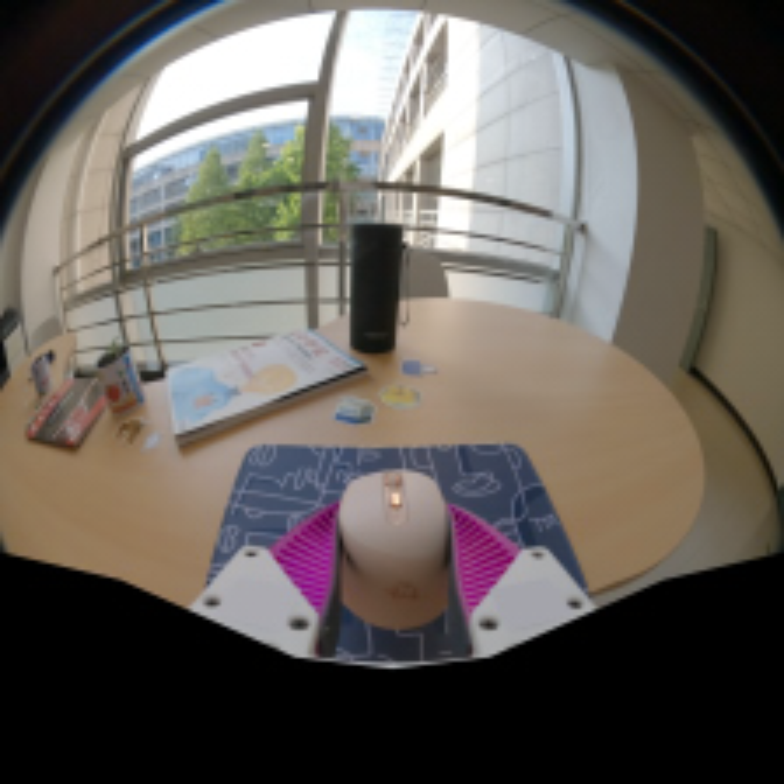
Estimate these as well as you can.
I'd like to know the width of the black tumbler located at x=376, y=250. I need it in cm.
Roughly 7.2 cm

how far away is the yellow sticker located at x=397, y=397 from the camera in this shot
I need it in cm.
Roughly 40.9 cm

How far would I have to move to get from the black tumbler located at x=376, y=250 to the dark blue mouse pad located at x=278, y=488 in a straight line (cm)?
Roughly 35.1 cm

